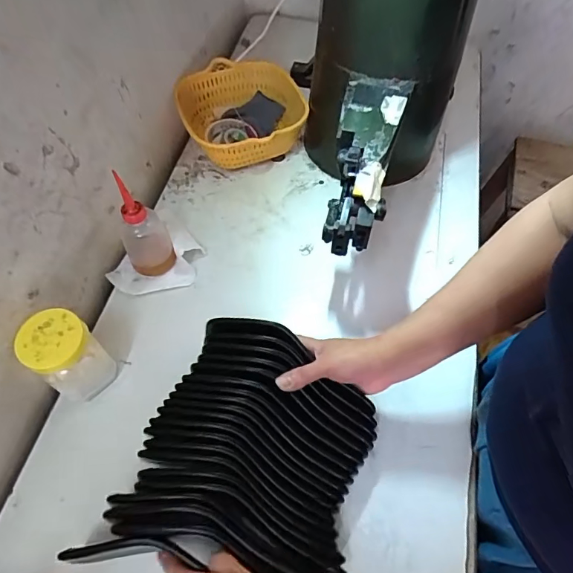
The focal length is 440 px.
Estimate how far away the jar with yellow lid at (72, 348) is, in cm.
51.9
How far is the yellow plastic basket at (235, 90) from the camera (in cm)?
77.0
